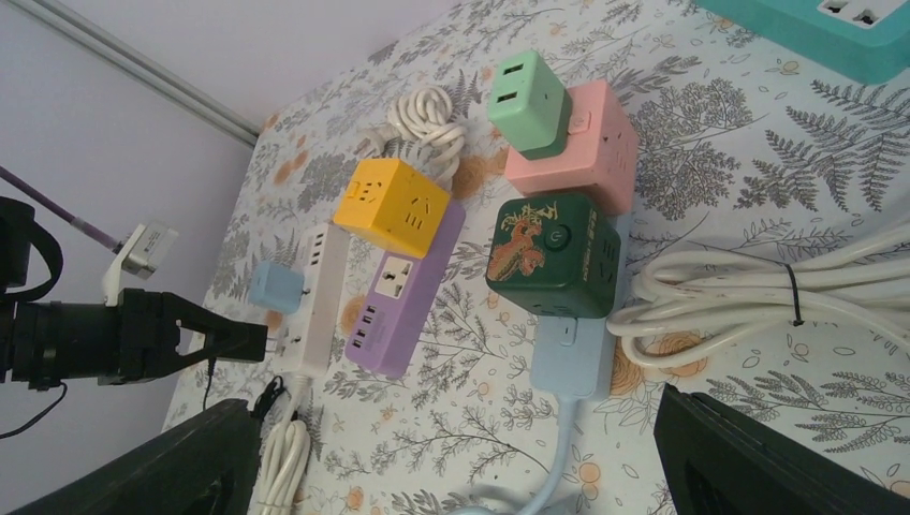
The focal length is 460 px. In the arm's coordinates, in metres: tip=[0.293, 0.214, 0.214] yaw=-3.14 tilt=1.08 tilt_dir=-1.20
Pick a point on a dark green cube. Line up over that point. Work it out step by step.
Dark green cube: pixel (554, 252)
Going straight down, the gripper lands at: (693, 487)
Error right in the image ≈ -0.025 m
Error up in the image ≈ 0.106 m
Image right, in the arm's axes = (cos(yaw), sin(yaw)) = (cos(-3.14), sin(-3.14)) = (-1.000, -0.002)
Image up, in the arm's axes = (-sin(yaw), cos(yaw)) = (0.002, -1.000)
Move = error right × image right + error up × image up = -0.025 × (-1.000, -0.002) + 0.106 × (0.002, -1.000) = (0.025, -0.106) m
Target = tip + move = (0.293, 0.214) + (0.025, -0.106) = (0.318, 0.108) m
Length of the move = √(0.025² + (-0.106)²) = 0.109 m
Lined up before the move (within 0.02 m)? 0.109 ≥ 0.02, so no
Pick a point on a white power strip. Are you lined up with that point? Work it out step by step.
White power strip: pixel (305, 340)
Going straight down, the gripper lands at: (693, 487)
Error right in the image ≈ -0.307 m
Error up in the image ≈ 0.133 m
Image right, in the arm's axes = (cos(yaw), sin(yaw)) = (cos(-3.14), sin(-3.14)) = (-1.000, -0.002)
Image up, in the arm's axes = (-sin(yaw), cos(yaw)) = (0.002, -1.000)
Move = error right × image right + error up × image up = -0.307 × (-1.000, -0.002) + 0.133 × (0.002, -1.000) = (0.307, -0.132) m
Target = tip + move = (0.293, 0.214) + (0.307, -0.132) = (0.600, 0.082) m
Length of the move = √(0.307² + (-0.132)²) = 0.334 m
Lined up (within 0.02 m)? 0.334 ≥ 0.02, so no
